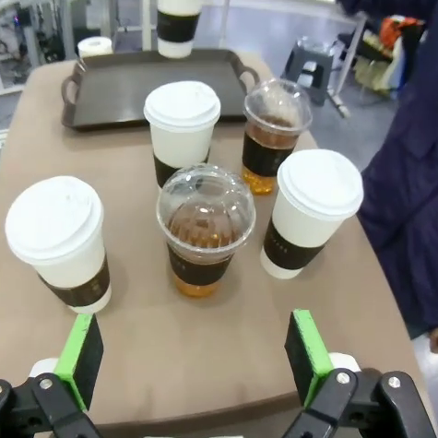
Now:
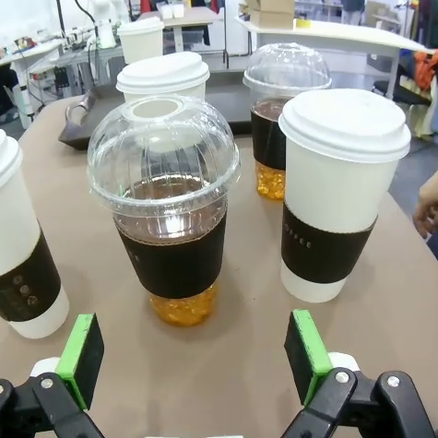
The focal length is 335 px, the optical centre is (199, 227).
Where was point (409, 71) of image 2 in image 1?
[375, 27]
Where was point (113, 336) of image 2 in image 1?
[150, 307]
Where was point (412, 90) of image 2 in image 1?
[375, 47]
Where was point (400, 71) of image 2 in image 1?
[366, 27]
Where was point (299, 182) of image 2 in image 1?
[286, 217]
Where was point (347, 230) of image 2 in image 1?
[312, 246]
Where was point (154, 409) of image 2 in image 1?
[187, 357]
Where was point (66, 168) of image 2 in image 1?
[74, 152]
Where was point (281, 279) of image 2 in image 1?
[260, 261]
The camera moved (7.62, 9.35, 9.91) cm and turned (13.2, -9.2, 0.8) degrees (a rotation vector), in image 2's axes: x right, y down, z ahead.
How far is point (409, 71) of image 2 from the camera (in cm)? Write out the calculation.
In image 1: (375, 27)
Lens distortion: too large to triangulate
Estimated depth ~ 219.0 cm
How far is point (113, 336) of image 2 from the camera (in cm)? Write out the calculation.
In image 1: (150, 307)
Lens distortion: too large to triangulate
Estimated depth ~ 26.6 cm
